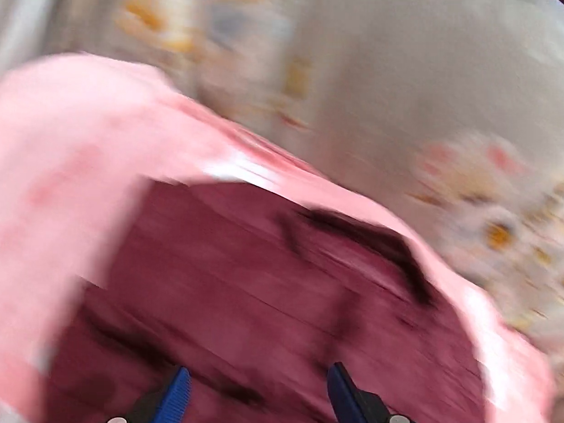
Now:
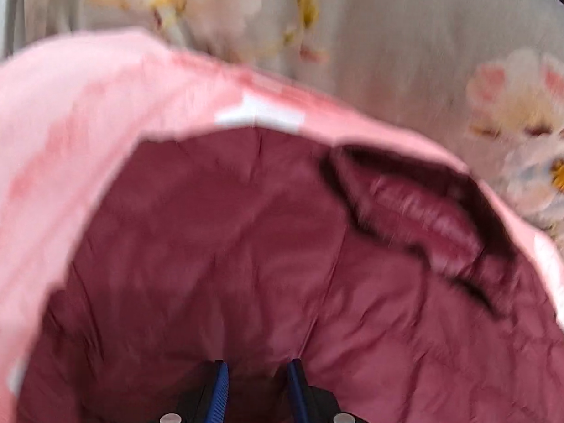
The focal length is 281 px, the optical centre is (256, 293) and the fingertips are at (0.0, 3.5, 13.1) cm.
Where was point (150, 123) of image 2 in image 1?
[157, 164]
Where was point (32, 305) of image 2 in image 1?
[53, 301]
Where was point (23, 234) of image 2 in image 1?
[43, 239]
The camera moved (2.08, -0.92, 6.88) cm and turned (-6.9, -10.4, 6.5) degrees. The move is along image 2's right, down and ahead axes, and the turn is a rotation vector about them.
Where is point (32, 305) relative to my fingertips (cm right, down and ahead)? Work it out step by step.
Same point in image 1: (53, 301)
Lens distortion: too large to triangulate
Estimated depth ≈ 14.5 cm
Right of the camera ≈ -15.2 cm
Down from the camera ≈ 0.8 cm
Offset = (right, down, depth) - fingertips = (-15.2, 0.8, 14.5) - (0.0, 3.5, 13.1) = (-15.2, -2.7, 1.4) cm
Between the fingers? no
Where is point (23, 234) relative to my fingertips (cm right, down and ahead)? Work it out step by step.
Same point in image 1: (43, 239)
Lens distortion: too large to triangulate
Estimated depth ≈ 16.9 cm
Right of the camera ≈ -19.3 cm
Down from the camera ≈ -4.9 cm
Offset = (right, down, depth) - fingertips = (-19.3, -4.9, 16.9) - (0.0, 3.5, 13.1) = (-19.3, -8.4, 3.8) cm
Between the fingers? no
